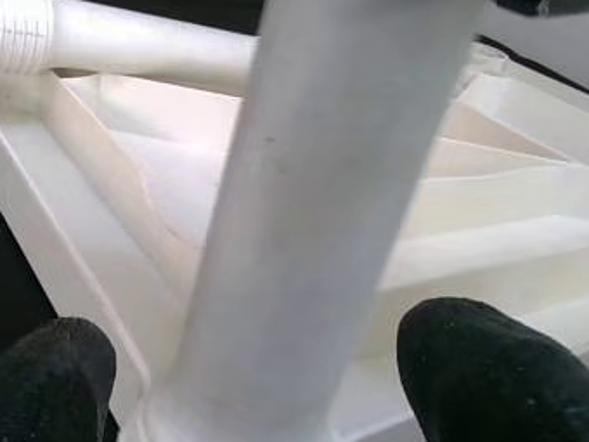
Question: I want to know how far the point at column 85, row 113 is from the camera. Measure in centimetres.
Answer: 29.9 cm

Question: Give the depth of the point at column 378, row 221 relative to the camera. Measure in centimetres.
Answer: 11.8 cm

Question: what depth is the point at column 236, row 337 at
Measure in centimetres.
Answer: 12.7 cm

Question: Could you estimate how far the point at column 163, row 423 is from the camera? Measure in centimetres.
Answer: 14.4 cm

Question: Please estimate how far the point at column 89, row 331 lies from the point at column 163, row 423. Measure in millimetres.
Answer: 54 mm

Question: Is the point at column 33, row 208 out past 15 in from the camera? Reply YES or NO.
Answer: NO

